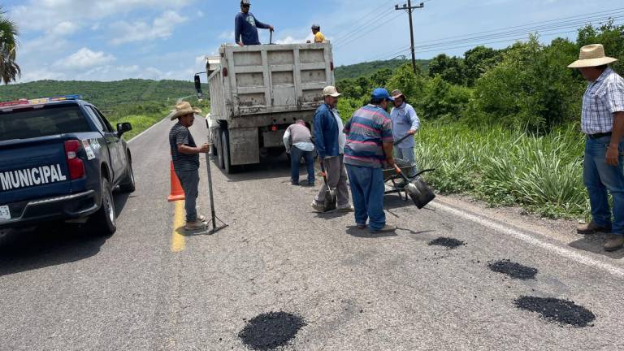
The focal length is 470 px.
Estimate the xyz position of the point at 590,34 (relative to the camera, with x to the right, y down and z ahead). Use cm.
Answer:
(795, -403, 1355)

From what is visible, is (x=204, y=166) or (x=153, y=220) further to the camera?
(x=204, y=166)

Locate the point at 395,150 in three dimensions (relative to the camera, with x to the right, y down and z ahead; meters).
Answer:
(1.42, -0.42, 8.07)

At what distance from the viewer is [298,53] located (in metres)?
10.1

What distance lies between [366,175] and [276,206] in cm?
208

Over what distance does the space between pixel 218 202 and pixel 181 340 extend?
4.68 meters

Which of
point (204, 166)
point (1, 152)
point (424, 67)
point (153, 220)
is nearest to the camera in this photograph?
point (1, 152)

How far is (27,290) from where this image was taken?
14.9 feet

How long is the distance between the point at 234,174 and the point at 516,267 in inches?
299

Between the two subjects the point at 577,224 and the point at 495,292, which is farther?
the point at 577,224

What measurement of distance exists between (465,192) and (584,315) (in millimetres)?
4145

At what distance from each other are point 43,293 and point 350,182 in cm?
351

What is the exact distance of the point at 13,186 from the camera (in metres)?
5.13

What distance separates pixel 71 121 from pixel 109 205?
4.59 feet

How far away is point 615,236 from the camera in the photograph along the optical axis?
4539 mm

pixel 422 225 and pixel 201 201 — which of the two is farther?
pixel 201 201

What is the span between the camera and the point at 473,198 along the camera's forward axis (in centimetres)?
698

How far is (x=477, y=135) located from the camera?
9.70 metres

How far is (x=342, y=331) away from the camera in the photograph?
3303mm

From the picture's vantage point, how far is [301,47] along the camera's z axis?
10.1 meters

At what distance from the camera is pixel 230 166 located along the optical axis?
10.7 m

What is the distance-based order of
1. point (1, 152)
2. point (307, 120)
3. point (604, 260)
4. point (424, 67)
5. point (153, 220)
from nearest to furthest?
point (604, 260) < point (1, 152) < point (153, 220) < point (307, 120) < point (424, 67)

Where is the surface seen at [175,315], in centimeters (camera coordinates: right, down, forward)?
(-108, 111, 374)
